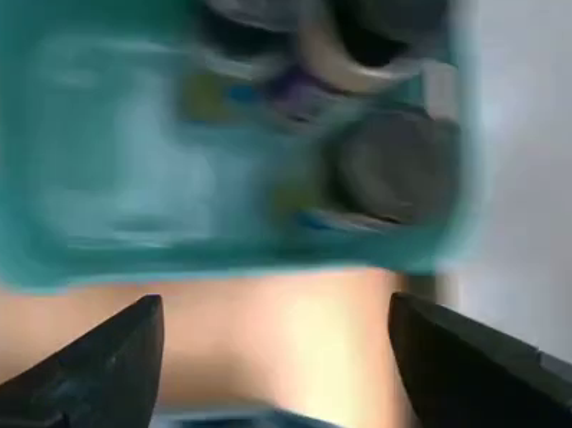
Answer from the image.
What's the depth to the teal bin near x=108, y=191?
The teal bin near x=108, y=191 appears at a camera distance of 24.7 cm.
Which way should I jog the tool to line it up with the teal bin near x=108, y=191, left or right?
To line up with the teal bin near x=108, y=191, the gripper must shift left.
